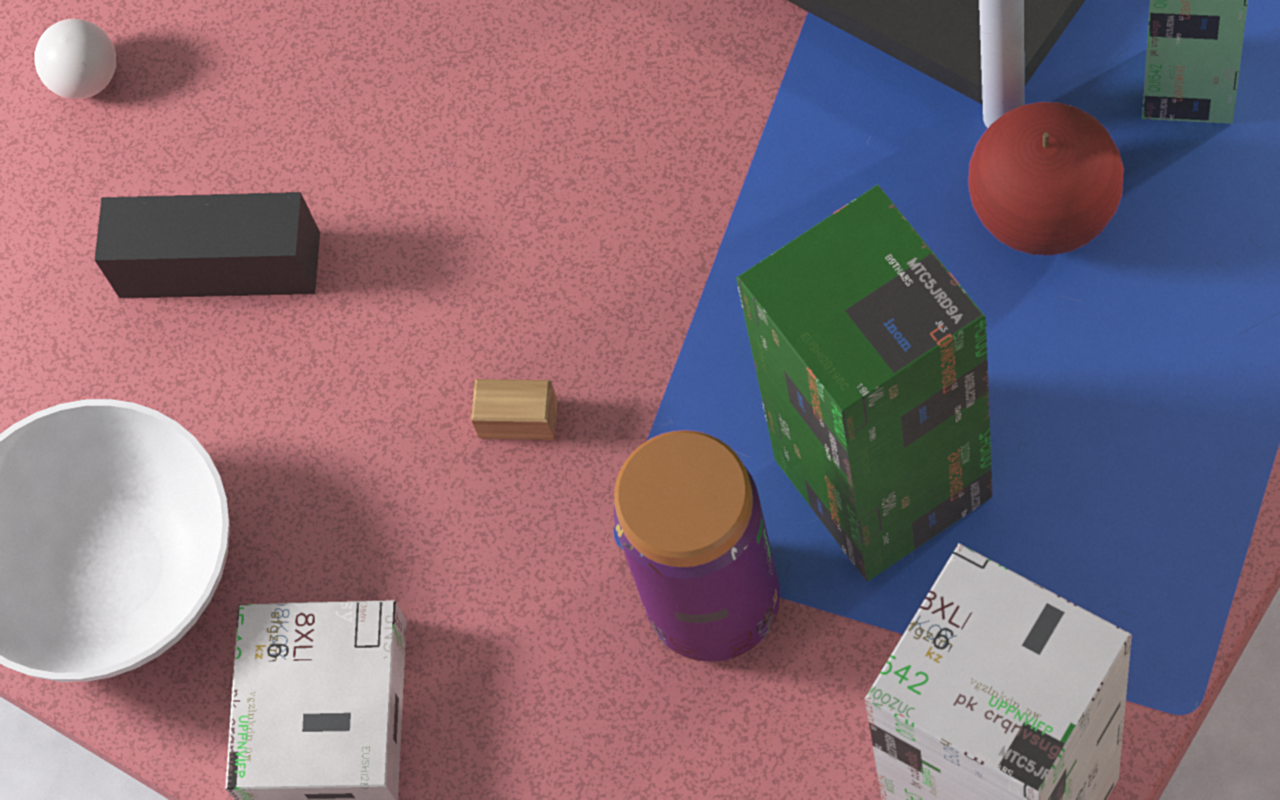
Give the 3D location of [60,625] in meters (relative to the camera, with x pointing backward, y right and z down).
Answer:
(-1.409, -0.269, 0.105)

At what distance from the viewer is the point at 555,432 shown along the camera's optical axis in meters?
1.42

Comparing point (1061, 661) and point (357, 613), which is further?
point (357, 613)

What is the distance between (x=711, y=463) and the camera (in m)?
1.26

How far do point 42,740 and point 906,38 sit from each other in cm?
97.4

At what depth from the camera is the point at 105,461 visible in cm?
142.8

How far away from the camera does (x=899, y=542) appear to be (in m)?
1.36

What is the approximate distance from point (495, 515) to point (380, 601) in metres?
0.07

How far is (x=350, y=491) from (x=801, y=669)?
0.23 metres

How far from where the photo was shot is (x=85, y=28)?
1.50 m

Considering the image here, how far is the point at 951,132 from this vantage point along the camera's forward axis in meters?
1.46

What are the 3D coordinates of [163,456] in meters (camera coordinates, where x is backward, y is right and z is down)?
(-1.418, -0.222, 0.026)

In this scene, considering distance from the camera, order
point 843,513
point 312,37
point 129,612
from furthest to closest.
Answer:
point 312,37 > point 129,612 > point 843,513

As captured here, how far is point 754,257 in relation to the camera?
4.742ft

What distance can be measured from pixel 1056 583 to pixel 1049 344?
11.8 centimetres

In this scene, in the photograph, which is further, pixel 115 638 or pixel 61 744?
pixel 61 744

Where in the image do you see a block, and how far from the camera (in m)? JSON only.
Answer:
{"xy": [514, 409], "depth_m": 1.403}

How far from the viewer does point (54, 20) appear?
1545mm
